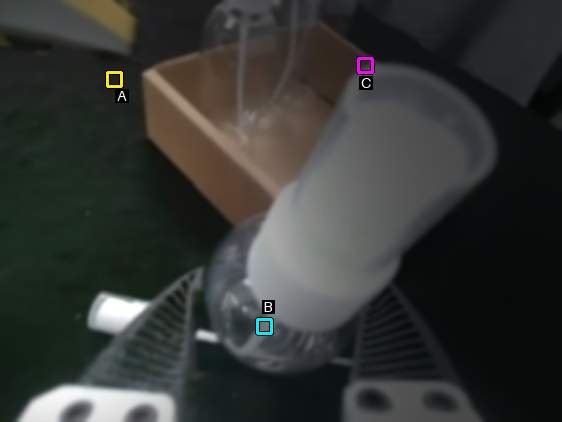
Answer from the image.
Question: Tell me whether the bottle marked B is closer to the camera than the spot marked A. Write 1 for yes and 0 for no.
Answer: 1

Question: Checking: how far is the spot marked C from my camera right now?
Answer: 280mm

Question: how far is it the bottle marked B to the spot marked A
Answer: 234mm

